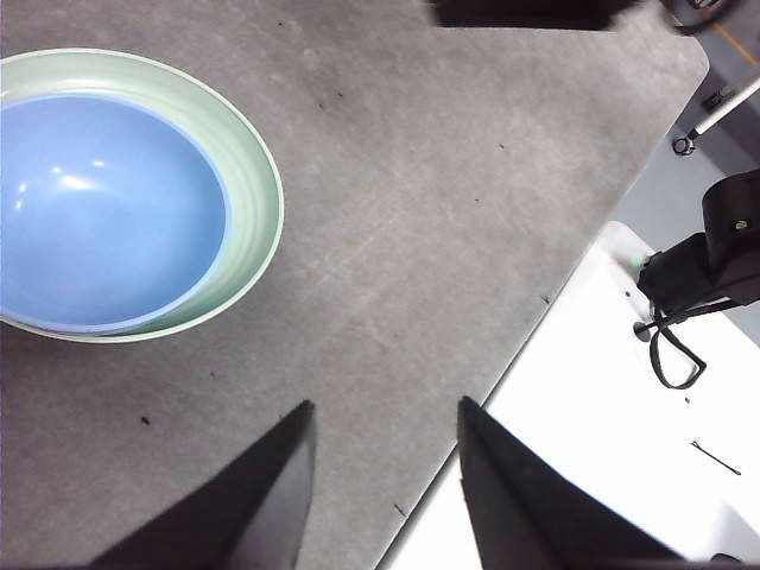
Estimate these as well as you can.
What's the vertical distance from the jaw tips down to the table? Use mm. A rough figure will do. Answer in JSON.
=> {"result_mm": 215}
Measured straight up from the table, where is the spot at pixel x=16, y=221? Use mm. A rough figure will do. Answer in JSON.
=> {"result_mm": 19}
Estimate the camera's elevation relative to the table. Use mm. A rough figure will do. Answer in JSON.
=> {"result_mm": 327}
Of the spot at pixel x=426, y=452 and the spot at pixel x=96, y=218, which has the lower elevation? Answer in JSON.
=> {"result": "spot at pixel x=426, y=452"}
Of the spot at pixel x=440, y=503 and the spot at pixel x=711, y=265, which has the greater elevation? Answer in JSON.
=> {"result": "spot at pixel x=711, y=265"}
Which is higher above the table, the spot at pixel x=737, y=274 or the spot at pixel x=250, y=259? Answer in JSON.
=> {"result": "spot at pixel x=737, y=274"}
